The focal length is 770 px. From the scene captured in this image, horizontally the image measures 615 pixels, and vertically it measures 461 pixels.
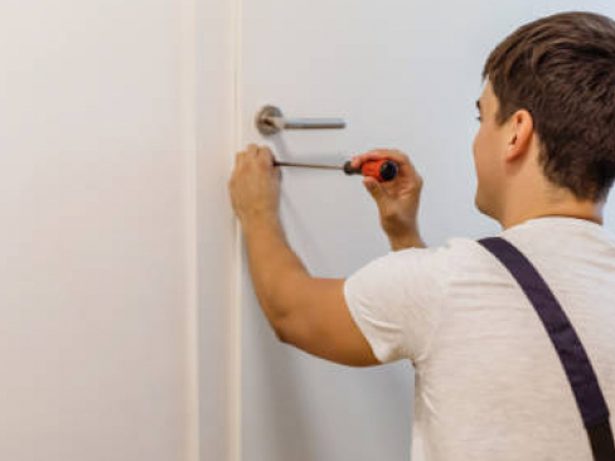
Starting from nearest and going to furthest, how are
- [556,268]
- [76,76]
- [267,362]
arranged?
[556,268], [76,76], [267,362]

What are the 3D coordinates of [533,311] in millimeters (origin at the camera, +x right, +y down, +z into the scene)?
(250, 90, 844)

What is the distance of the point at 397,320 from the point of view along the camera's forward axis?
0.89 metres

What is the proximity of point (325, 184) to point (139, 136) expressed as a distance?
0.32m

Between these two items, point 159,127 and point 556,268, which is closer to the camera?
point 556,268

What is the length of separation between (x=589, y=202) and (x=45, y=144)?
714 millimetres

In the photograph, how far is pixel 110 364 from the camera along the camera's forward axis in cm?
114

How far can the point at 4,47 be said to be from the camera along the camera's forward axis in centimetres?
99

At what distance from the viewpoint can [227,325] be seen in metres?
1.22

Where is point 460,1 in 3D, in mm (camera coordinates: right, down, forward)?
(273, -407, 1359)

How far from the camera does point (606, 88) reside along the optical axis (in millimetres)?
905

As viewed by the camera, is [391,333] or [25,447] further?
[25,447]

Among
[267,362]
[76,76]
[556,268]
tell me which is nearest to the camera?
[556,268]

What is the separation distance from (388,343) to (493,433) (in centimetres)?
16

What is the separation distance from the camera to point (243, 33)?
3.73 feet

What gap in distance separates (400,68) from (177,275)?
0.51 metres

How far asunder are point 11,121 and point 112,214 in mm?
186

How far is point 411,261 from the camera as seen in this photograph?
2.96ft

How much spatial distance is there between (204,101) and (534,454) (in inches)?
26.1

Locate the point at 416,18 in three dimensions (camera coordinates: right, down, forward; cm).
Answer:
(19, -36, 131)

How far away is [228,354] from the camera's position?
1232mm

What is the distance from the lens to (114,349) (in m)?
1.14

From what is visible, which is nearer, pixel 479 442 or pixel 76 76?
pixel 479 442
